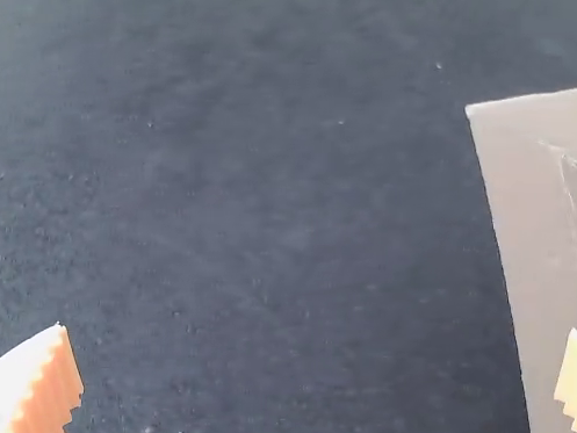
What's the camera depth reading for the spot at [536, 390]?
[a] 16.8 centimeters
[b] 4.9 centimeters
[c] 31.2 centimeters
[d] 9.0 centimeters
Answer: a
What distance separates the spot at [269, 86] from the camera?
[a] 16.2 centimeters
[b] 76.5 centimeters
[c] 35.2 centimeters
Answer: c
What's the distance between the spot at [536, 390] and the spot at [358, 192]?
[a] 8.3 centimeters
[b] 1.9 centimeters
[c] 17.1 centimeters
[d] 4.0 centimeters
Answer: c
